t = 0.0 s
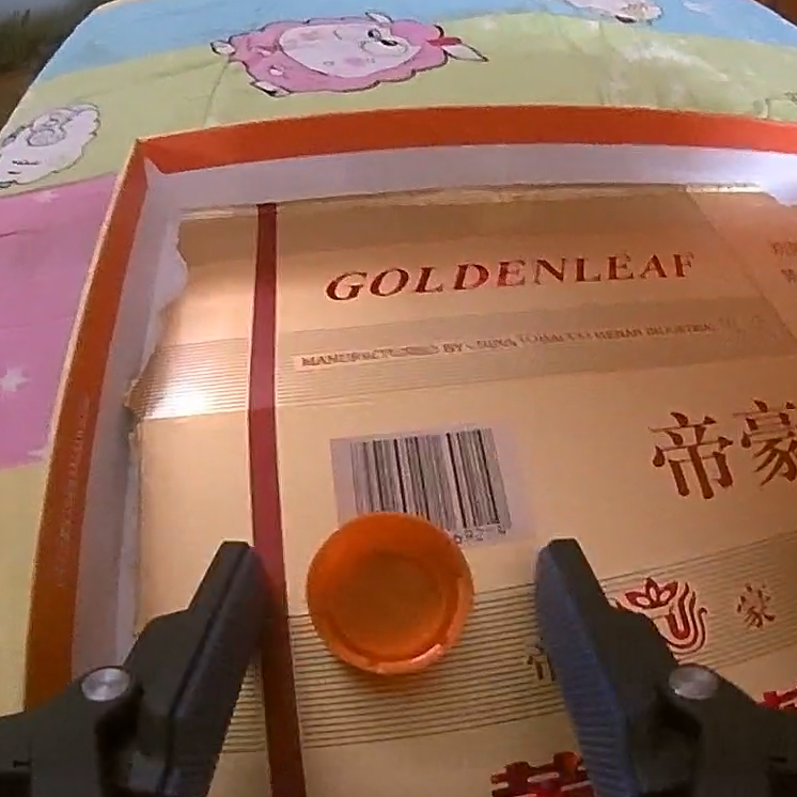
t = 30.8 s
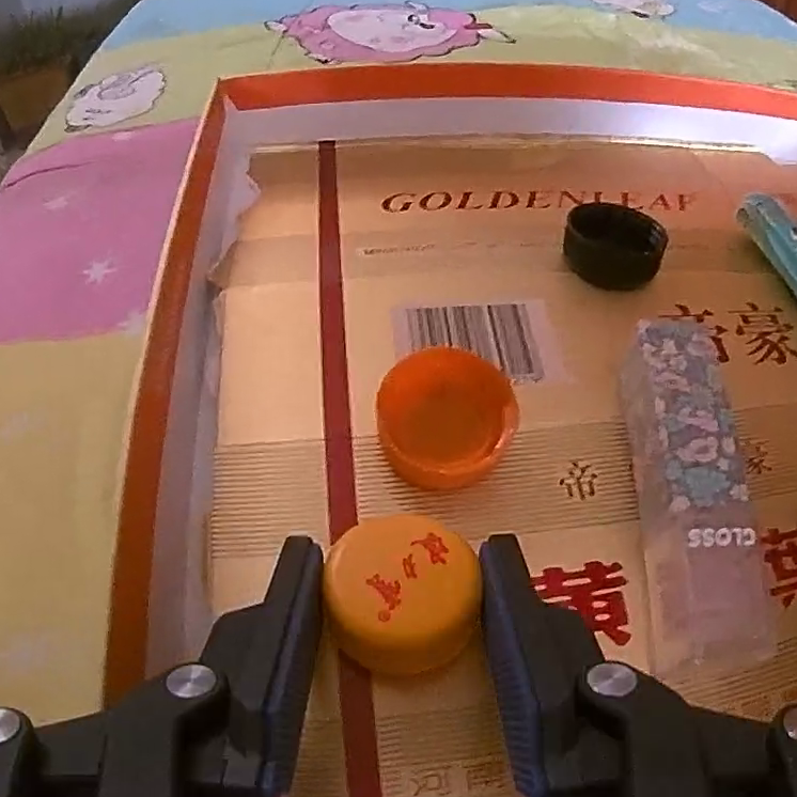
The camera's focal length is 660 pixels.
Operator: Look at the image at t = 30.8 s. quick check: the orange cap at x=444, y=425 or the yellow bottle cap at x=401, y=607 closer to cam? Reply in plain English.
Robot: It looks like the yellow bottle cap is nearer.
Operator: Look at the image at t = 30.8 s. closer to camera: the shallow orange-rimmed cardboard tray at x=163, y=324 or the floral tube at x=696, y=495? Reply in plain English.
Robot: I'd say the floral tube.
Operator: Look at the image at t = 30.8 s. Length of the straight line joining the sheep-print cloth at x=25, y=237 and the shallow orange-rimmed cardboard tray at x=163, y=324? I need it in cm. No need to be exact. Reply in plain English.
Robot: They're about 11 centimetres apart.
